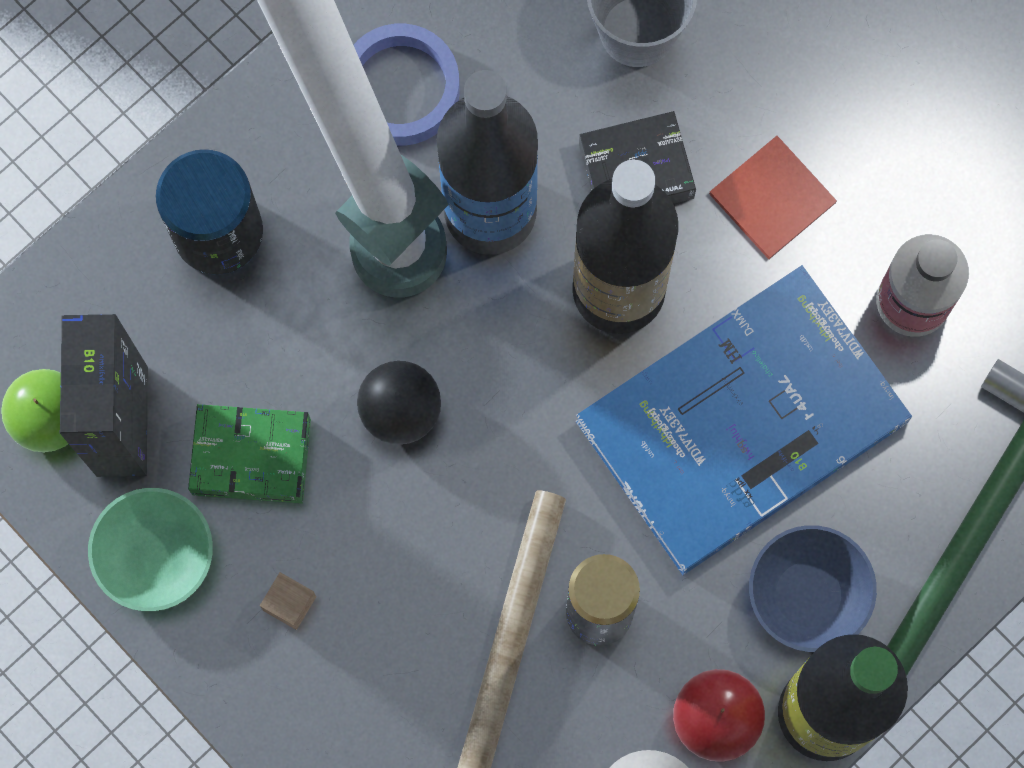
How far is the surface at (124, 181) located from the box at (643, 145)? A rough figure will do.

roughly 0.4 m

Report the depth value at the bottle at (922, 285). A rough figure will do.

roughly 2.1 m

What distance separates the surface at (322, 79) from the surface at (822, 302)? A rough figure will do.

roughly 0.5 m

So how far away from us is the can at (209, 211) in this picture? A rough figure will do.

roughly 2.1 m

